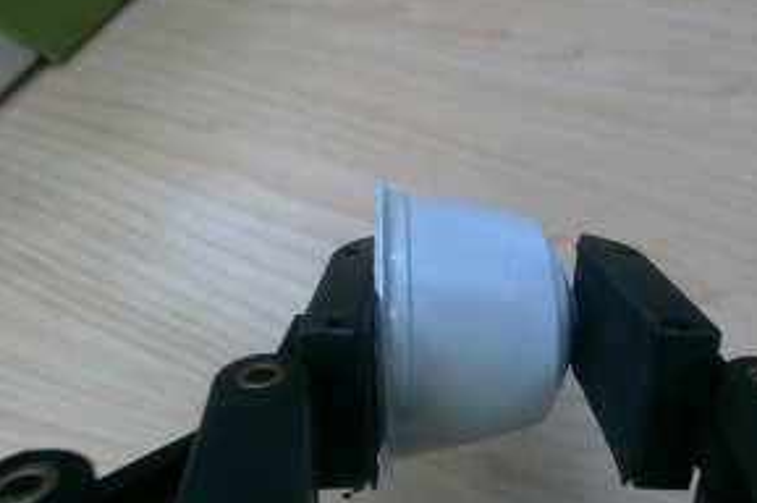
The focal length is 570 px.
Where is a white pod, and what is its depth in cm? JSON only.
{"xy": [475, 305], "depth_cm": 8.7}
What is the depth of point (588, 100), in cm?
22.4
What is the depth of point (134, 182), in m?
0.200
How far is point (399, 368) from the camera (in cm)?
8.4
